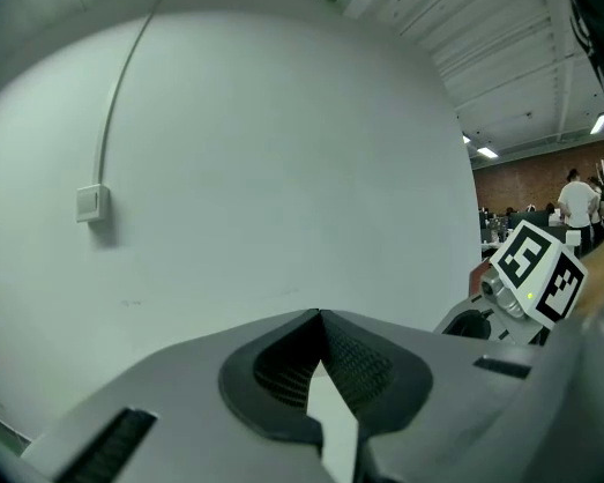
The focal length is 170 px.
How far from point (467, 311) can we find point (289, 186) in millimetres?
487

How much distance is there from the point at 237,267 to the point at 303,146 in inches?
16.18

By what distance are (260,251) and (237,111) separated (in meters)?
0.423

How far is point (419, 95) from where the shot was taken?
0.714 meters

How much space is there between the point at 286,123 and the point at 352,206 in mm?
351

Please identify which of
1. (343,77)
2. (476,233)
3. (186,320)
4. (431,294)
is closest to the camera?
(186,320)

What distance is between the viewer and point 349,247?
0.569 metres

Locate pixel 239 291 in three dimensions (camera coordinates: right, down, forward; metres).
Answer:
(-0.170, 0.137, 0.463)

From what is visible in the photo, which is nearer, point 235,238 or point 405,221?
point 235,238

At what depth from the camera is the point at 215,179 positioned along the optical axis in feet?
1.409

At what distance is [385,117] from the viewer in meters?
0.614

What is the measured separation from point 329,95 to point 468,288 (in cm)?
149.1

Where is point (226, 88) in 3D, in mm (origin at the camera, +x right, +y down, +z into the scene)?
(-249, -469, 412)

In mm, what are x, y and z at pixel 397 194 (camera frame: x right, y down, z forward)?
(396, -191, 641)

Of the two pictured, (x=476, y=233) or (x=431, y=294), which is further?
(x=476, y=233)

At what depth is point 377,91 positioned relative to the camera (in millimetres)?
599

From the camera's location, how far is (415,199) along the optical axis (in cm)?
68.0

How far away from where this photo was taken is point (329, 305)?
0.550 meters

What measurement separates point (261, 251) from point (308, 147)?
354 millimetres

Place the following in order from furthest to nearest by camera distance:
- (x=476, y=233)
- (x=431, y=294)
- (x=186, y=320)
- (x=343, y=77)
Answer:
(x=476, y=233) > (x=431, y=294) > (x=343, y=77) > (x=186, y=320)

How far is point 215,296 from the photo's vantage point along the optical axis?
442mm

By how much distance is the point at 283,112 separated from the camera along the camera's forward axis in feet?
1.561

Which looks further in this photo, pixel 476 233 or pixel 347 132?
pixel 476 233
